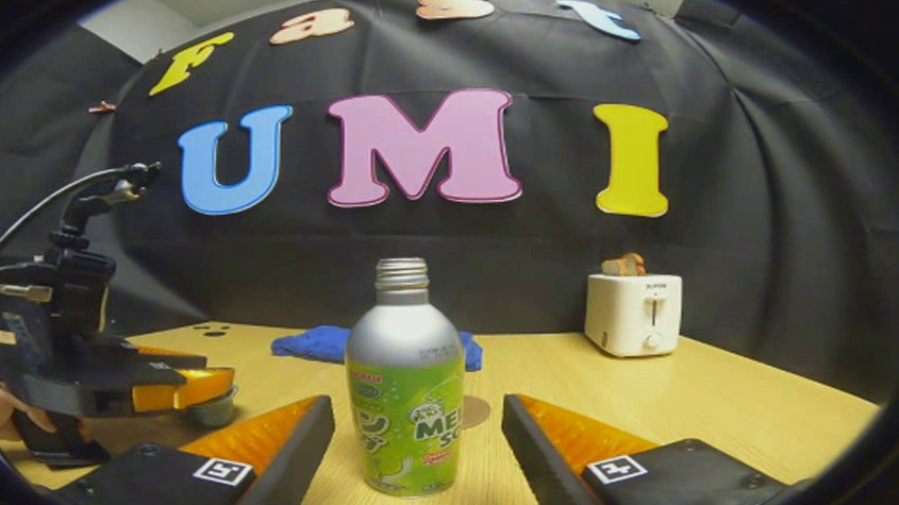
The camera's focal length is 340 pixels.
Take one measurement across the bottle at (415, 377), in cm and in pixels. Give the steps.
Physical size ≈ 6.4 cm
Opposite edges: (347, 377), (464, 377)
Apparent size = 464 − 347 = 117 px
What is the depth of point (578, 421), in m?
0.116
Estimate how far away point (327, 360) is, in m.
0.523
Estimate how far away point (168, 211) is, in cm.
66.0
